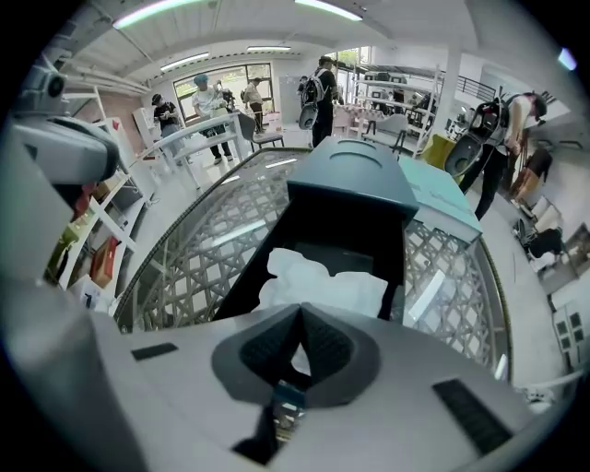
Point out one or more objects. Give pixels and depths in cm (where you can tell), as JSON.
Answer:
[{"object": "box", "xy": [346, 213], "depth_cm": 15.8}, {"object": "teal lid", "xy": [442, 207]}]

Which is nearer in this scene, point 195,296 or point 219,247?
point 195,296

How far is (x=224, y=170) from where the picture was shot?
199.7cm

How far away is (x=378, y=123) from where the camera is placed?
1.431m

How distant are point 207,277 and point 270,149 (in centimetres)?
43.3

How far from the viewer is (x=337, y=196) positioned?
0.147 m

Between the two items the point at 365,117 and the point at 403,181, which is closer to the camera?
the point at 403,181

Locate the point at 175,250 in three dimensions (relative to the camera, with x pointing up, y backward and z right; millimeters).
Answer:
(-24, -191, -209)

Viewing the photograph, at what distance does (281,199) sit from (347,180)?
5.53 inches

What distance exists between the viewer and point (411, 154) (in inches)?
89.66

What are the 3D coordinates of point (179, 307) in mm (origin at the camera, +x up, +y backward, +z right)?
(-94, -138, -157)

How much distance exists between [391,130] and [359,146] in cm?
195.4

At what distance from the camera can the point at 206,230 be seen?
0.217 metres

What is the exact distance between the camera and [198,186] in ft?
5.434

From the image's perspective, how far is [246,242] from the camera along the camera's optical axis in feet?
0.654

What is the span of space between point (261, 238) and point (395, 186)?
0.636 feet

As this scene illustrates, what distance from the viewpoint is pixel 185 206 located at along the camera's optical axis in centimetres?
144.4

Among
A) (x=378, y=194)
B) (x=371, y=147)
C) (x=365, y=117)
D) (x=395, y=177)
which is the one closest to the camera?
(x=378, y=194)
